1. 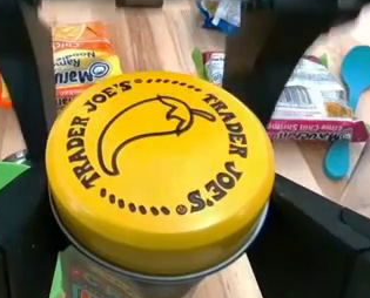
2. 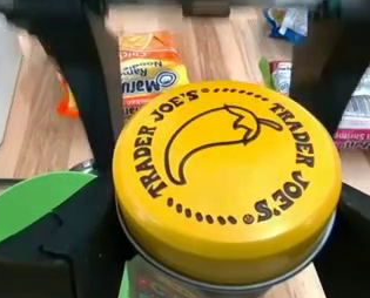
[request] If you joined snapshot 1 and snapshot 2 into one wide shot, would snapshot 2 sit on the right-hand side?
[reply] No.
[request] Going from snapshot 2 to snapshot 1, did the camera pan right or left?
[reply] Right.
